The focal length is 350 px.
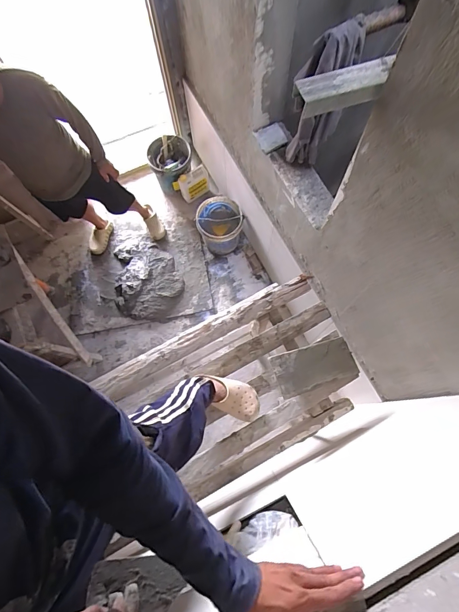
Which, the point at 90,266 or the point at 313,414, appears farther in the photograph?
the point at 90,266

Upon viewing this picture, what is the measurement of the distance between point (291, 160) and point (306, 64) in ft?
1.335

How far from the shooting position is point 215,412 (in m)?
1.207

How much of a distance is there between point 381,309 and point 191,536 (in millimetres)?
1116

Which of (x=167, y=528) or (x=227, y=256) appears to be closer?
(x=167, y=528)

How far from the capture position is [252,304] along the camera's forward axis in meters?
1.352

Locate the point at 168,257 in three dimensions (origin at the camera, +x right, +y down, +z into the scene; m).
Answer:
(-0.424, -0.340, 2.432)

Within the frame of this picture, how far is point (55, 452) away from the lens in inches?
11.37

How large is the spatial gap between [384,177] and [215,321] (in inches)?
28.73

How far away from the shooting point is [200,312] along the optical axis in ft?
7.674

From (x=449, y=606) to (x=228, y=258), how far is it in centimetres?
226.5

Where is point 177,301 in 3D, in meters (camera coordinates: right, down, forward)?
(-0.350, -0.033, 2.349)

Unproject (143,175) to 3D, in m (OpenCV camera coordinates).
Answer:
(-0.616, -0.937, 2.520)

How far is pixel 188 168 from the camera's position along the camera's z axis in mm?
2434

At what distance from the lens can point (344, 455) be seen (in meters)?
1.122

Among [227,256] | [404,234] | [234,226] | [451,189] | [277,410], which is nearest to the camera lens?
[451,189]

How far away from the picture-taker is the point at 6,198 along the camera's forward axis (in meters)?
2.002

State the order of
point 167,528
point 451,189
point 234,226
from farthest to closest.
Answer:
point 234,226, point 451,189, point 167,528

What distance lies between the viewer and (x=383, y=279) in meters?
1.198

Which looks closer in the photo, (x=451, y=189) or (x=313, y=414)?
(x=451, y=189)

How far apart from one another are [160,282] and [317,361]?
1.398 metres

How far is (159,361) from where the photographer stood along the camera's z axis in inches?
49.85

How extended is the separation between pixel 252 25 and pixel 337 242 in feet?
2.890
